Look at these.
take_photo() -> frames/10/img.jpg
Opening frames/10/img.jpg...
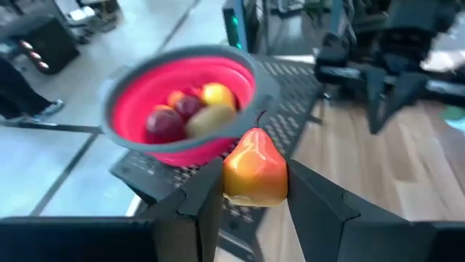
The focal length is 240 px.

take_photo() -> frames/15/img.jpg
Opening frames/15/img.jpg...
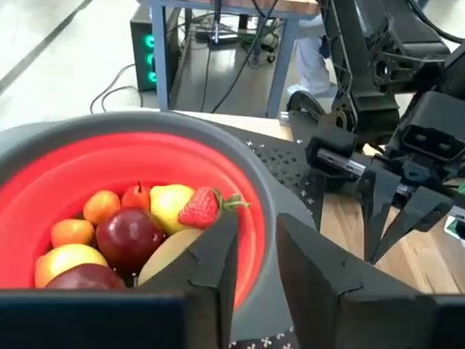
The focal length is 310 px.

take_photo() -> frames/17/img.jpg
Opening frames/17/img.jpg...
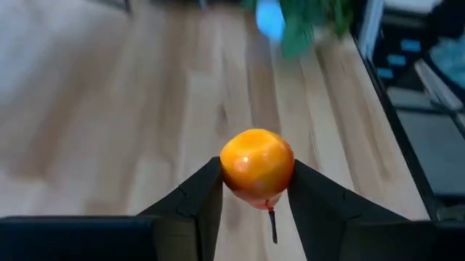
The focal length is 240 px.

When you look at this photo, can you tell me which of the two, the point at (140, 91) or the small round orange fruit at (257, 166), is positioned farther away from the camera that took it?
The point at (140, 91)
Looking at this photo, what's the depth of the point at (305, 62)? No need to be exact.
42 cm
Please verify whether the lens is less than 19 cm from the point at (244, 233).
No
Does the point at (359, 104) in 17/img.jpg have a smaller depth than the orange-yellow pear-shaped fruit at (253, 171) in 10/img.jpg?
No
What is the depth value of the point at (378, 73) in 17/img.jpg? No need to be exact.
44 cm
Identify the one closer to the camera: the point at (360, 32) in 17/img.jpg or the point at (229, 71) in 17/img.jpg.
The point at (229, 71) in 17/img.jpg
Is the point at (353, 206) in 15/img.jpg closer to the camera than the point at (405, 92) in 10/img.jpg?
No
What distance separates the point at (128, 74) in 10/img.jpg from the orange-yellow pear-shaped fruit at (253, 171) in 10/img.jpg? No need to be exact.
29 cm
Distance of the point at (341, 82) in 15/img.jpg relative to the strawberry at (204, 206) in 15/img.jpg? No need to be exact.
32 cm
